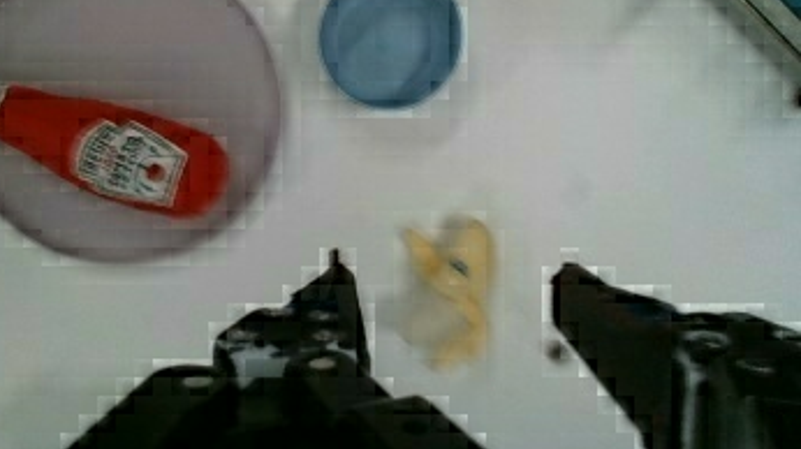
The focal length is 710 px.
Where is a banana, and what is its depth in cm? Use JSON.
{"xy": [457, 302], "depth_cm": 56.9}
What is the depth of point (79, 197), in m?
0.565
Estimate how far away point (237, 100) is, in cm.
56.6
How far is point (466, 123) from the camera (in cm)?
56.8
